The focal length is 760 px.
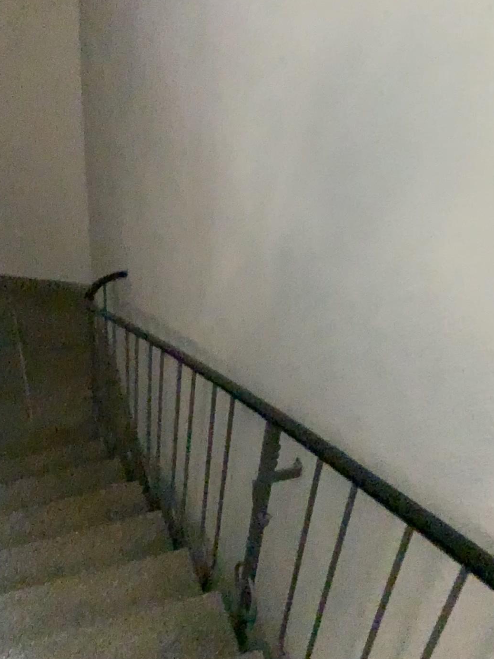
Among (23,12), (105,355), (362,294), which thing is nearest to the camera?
(362,294)

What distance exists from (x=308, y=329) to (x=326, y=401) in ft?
0.60

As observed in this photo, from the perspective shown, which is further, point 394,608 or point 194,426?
point 194,426

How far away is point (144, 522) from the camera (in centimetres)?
322

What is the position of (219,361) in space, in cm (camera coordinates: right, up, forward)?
(-10, -11, 265)

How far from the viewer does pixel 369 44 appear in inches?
55.0

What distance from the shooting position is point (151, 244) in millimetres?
3421

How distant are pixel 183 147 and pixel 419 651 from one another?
1834 millimetres

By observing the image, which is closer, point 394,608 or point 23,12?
point 394,608

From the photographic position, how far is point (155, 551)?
2941 millimetres

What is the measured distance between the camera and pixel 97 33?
429 centimetres

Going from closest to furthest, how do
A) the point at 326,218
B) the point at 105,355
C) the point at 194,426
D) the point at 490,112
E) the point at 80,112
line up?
1. the point at 490,112
2. the point at 326,218
3. the point at 194,426
4. the point at 105,355
5. the point at 80,112

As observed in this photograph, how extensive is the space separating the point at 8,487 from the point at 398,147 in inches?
115

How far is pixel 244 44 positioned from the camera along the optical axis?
6.57 feet

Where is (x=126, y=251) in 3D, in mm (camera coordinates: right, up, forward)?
(-652, 423, 4093)

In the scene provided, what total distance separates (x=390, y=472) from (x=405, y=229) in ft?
1.67

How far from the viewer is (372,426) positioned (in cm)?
160

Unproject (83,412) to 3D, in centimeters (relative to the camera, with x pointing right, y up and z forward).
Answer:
(-99, -50, 458)

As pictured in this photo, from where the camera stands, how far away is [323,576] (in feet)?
6.23

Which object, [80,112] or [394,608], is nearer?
[394,608]

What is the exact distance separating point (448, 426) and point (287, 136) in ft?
2.75

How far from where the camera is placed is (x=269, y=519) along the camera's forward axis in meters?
2.30

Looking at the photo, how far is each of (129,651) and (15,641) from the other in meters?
0.39
